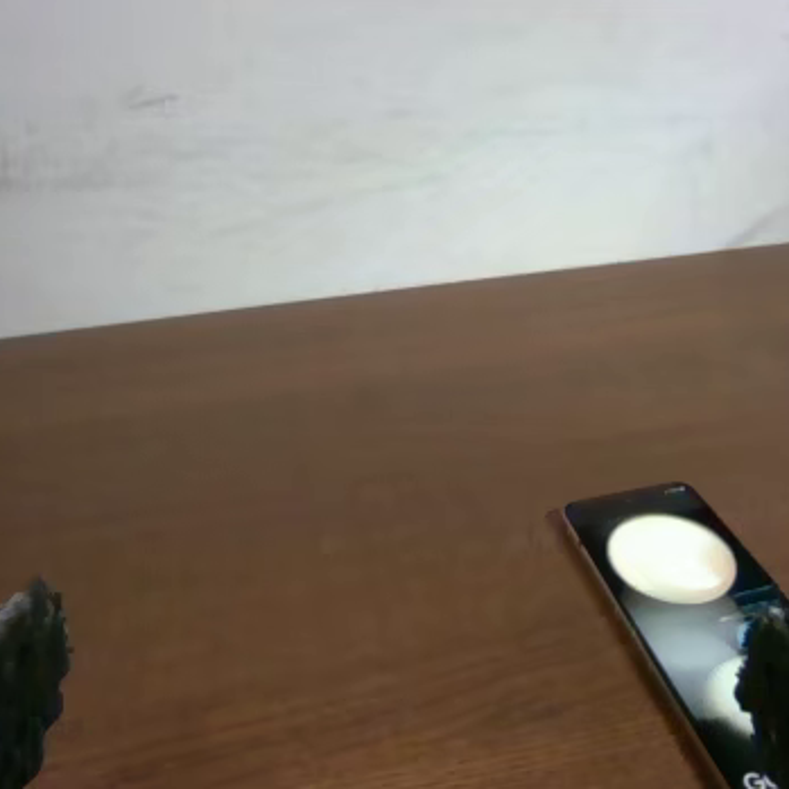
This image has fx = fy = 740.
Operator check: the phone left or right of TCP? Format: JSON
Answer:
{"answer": "right"}
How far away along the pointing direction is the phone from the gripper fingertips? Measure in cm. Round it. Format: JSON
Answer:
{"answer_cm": 18}
